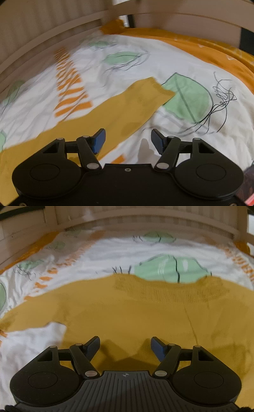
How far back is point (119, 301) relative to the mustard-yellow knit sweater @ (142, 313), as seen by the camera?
0.028 m
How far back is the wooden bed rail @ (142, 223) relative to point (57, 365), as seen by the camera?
0.700 m
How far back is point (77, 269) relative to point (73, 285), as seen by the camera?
0.080 m
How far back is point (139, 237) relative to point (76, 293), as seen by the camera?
0.362 m
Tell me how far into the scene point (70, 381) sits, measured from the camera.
0.051 m
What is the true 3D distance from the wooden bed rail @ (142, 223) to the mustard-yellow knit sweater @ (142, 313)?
0.940 m
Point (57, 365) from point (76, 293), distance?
0.206 m
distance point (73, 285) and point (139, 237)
0.554 m
